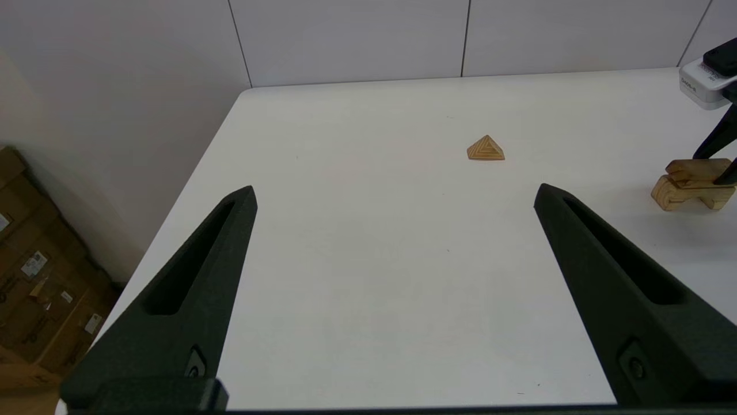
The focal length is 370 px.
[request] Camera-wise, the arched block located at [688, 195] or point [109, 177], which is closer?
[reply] Going with the arched block located at [688, 195].
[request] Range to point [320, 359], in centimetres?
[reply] Around 29.7 cm.
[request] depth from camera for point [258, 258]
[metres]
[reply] Maybe 0.379 m.
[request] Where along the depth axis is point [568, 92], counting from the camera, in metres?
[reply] Around 0.636 m.
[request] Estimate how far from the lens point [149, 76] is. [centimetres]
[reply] Around 68.9 cm.
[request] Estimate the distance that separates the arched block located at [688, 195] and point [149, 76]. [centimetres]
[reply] Straight line: 84.6 cm.
